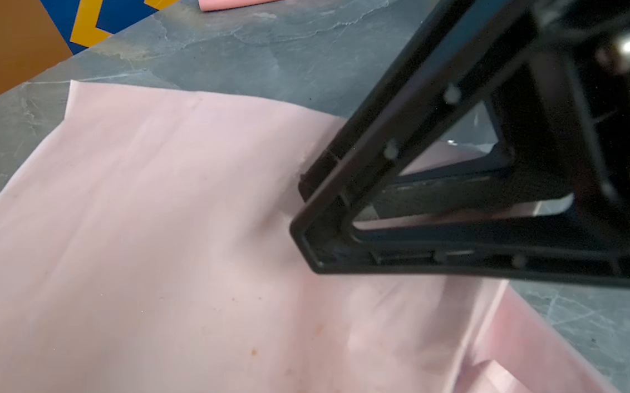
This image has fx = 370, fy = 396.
What's the distance from my viewpoint to the surface at 20,210? Use inches. Number only. Answer: 5.5
Tell me how far into the scene the surface at 358,285 sits, measured from the camera. Use inches. Number only. Answer: 4.2
I'd like the distance from the camera to the surface at 43,203. Use inches. Number only. Answer: 5.5
Determine whether the surface at 600,218 is positioned at a distance of less than 2 inches from the camera. Answer: Nope
In the actual world, the surface at 574,279 is how far from the surface at 171,205? Use inches. Number only. Answer: 4.6
How far does the surface at 171,205 lie from the point of view of this shot? Use inches. Number only. Answer: 5.1
Estimate the distance from the camera to the surface at 574,279. Use inches. Number only. Answer: 3.1
